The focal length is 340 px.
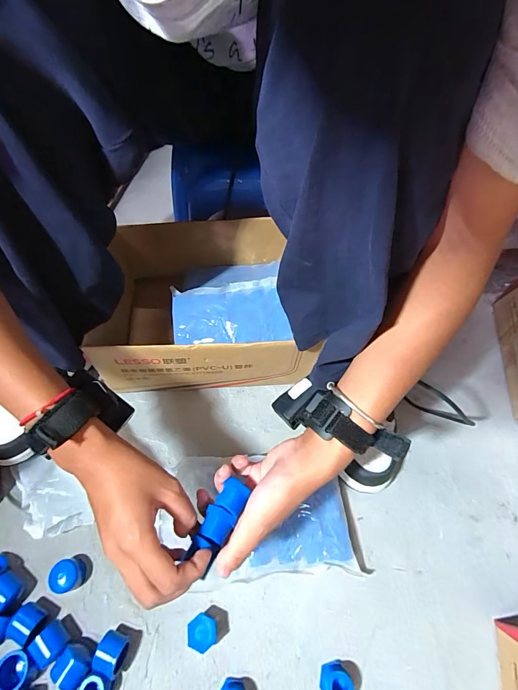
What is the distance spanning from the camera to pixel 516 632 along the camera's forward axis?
36.3cm

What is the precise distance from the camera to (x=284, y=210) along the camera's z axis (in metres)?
0.281

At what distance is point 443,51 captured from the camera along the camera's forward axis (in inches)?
6.04

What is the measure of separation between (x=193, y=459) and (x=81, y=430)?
193 mm

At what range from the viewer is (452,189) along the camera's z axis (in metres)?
0.242

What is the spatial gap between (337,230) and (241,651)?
0.424 m

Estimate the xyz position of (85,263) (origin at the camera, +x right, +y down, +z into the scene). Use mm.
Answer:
(-168, -79, 322)

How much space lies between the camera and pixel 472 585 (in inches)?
16.20

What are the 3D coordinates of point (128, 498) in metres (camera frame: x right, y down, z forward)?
(-0.102, 0.118, 0.264)

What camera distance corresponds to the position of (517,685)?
351 mm

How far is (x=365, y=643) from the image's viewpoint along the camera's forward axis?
0.379 m

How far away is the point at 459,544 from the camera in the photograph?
17.08 inches

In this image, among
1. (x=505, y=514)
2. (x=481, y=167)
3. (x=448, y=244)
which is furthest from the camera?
(x=505, y=514)

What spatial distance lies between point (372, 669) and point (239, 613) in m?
0.143

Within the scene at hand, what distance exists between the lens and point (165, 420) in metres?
0.481

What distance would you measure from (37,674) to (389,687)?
1.155 feet

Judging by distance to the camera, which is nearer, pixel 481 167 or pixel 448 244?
pixel 481 167

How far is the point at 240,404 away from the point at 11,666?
35.6 centimetres

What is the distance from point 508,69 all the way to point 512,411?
0.483 meters

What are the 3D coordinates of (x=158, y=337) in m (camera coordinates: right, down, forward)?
(-0.163, -0.013, 0.545)

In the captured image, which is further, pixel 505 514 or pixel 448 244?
pixel 505 514

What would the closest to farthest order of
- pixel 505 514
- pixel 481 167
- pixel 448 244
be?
pixel 481 167
pixel 448 244
pixel 505 514

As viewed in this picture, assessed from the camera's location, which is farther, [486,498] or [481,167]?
[486,498]
